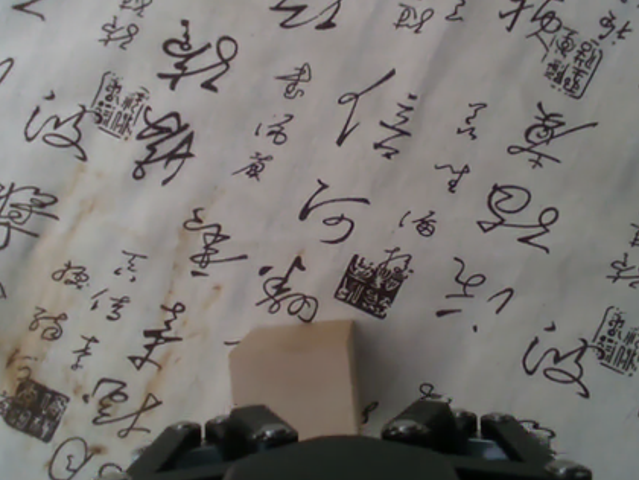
how much behind point x=244, y=395 is point x=85, y=444
Give it in mm.
68 millimeters
Please estimate how far point x=417, y=28 lies from point x=627, y=428. Give it in mm.
238 millimeters
distance camera point x=251, y=400
Give it in mm.
321 millimeters
Range to point x=397, y=12 in mm?
359 millimeters
Give me the depth of point x=417, y=28. Give it in mm.
358 millimeters
Tell me the distance from the viewpoint to point x=75, y=244. Give it in mm.
383 millimeters
What's the distance between point x=251, y=400 and point x=244, y=395 in mm?
4 millimeters
What's the camera depth reading for point x=627, y=428 in mm?
359 millimeters
